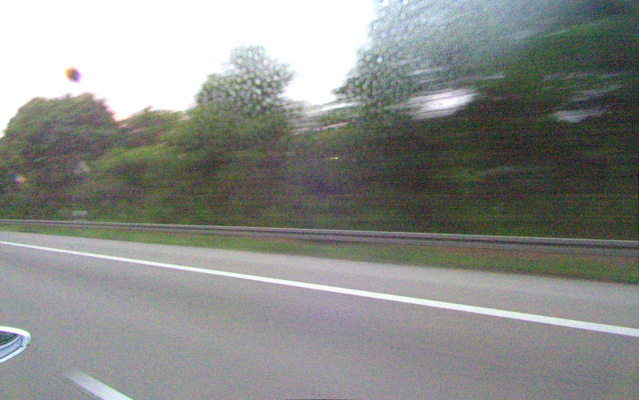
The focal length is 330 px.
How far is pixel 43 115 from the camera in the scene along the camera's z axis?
1120 inches

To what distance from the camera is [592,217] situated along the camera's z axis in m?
10.3

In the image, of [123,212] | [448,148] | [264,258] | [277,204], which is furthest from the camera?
[123,212]

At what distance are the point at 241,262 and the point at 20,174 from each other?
38.1m

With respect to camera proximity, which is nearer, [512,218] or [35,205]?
[512,218]

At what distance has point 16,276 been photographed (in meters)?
7.47

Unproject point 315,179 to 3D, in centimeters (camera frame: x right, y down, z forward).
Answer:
(-20, -117, 1507)

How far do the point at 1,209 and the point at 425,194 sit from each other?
150 ft

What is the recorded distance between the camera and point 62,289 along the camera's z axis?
622 cm

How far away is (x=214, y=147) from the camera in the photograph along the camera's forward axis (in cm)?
1896

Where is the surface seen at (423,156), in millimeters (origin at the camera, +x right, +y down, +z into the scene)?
(3981, -1826, 12594)

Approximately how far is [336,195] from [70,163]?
26478mm

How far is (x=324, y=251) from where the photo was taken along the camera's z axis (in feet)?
32.8

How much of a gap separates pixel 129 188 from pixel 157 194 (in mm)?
5099

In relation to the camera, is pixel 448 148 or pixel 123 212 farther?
pixel 123 212

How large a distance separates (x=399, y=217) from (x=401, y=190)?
1.08 metres

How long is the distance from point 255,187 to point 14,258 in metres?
9.64

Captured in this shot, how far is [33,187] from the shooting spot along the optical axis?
32025 millimetres

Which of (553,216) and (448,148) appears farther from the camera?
(448,148)

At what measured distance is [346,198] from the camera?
14178 mm

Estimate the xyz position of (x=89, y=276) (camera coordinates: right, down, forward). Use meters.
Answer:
(-5.25, 1.53, 7.43)

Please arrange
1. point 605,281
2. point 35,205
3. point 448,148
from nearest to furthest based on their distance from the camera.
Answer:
point 605,281
point 448,148
point 35,205

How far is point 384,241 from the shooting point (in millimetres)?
8968
